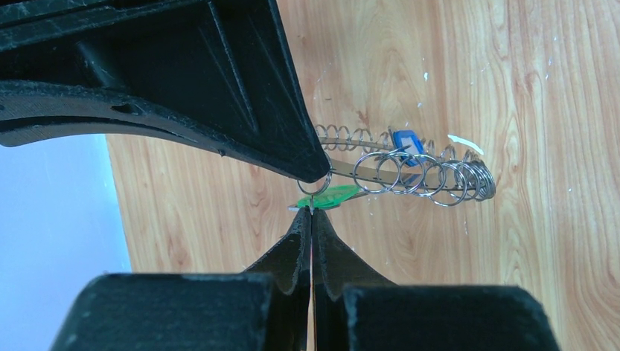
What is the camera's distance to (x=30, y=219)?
0.514 m

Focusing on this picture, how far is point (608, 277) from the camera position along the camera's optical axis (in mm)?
246

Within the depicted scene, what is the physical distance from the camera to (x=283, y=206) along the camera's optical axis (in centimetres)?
40.3

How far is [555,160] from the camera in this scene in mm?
254

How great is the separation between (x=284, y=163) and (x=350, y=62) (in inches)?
9.25

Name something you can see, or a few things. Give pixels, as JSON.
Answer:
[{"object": "keyring", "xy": [422, 175]}]

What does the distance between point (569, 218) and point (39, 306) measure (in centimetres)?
71.3

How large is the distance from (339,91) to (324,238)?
0.864ft

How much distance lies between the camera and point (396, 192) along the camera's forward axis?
0.319 m

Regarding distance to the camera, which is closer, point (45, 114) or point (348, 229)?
point (45, 114)

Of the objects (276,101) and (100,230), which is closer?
(276,101)

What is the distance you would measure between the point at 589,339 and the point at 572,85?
20.7 centimetres

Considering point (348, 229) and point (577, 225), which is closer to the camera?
point (577, 225)

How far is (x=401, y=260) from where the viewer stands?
0.332 meters

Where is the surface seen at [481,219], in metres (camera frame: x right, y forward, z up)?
(0.156, 0.288, -0.040)

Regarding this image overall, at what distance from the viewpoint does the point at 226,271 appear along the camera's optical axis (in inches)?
18.63

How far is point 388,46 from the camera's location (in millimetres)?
310

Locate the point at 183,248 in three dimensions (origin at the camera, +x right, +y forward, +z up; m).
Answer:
(-0.204, 0.520, -0.117)
